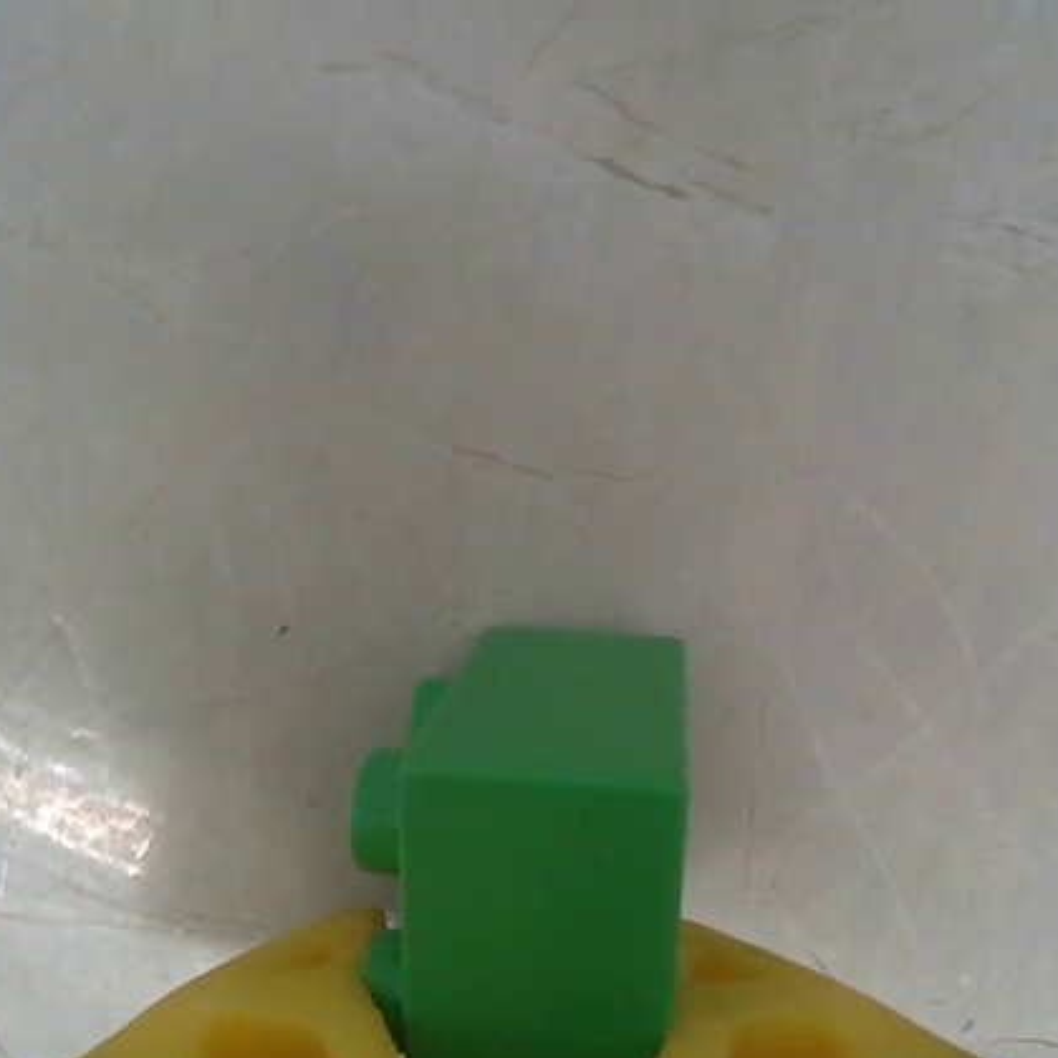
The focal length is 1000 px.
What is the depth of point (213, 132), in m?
0.080
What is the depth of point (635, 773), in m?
0.065
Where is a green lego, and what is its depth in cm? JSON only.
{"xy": [523, 819], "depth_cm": 6.5}
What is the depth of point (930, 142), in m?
0.088
